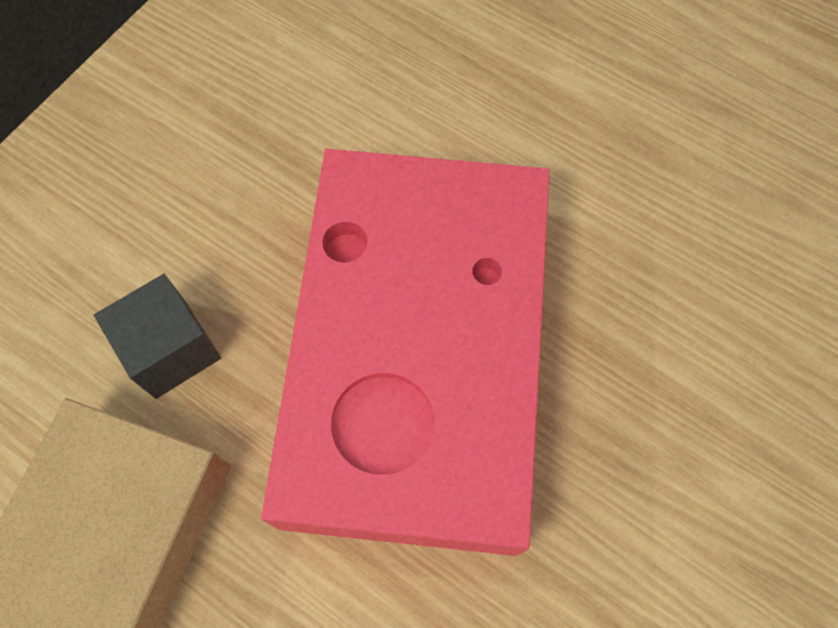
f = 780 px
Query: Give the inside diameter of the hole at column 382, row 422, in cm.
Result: 4.0 centimetres
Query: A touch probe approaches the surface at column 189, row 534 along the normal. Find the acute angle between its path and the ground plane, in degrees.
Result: 0 degrees
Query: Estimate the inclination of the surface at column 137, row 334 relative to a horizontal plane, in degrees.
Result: 0 degrees
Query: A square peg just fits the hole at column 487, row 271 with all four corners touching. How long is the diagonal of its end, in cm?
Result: 1.2 centimetres
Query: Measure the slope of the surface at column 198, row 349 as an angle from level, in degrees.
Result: 90 degrees
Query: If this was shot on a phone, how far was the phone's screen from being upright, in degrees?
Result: 69 degrees
